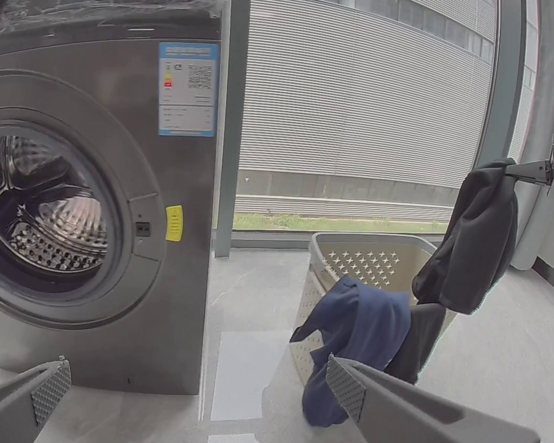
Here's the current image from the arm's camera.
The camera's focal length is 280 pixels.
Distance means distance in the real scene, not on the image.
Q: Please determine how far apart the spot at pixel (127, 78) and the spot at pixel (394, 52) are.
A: 1.277 metres
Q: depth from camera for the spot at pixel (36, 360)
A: 0.421 metres
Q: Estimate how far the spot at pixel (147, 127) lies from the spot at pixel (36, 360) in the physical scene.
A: 0.593 metres
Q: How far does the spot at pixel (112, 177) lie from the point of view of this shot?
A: 0.317 metres
